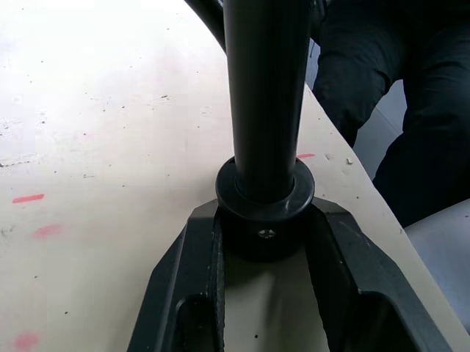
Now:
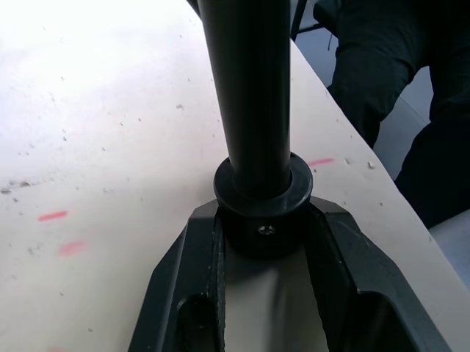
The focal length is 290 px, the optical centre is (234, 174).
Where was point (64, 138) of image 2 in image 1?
[43, 121]
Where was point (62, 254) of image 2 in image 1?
[37, 237]
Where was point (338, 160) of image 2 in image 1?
[318, 156]
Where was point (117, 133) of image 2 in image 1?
[100, 118]
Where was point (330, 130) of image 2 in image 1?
[312, 128]
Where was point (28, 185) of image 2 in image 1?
[1, 166]
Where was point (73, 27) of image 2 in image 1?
[55, 10]
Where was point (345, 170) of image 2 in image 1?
[325, 165]
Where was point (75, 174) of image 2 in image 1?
[53, 158]
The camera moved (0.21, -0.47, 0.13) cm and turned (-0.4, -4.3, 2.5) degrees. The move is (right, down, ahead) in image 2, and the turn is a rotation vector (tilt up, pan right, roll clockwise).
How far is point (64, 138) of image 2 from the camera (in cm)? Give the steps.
Match in image 1: (43, 121)
Lens distortion: small
Without the rotation = (43, 121) rotated by (0.4, 4.3, -2.5) degrees = (71, 129)
Parallax in y = 129 - 138 = -9 px, too small to triangulate
Depth by eye ≈ 14.4 cm
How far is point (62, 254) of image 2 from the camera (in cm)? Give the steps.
Match in image 1: (37, 237)
Lens distortion: small
Without the rotation = (37, 237) rotated by (0.4, 4.3, -2.5) degrees = (70, 240)
Parallax in y = 240 - 254 = -14 px
Pixels from centre = 240 - 174 = 66 px
Depth = (focal length · move down - pixels from centre · move ahead) / parallax = (290 · (-0.47) - 66 · 0.13) / (-14) = (-136.3 - 8.58) / (-14) = -144.88 / (-14) = 10.3 cm
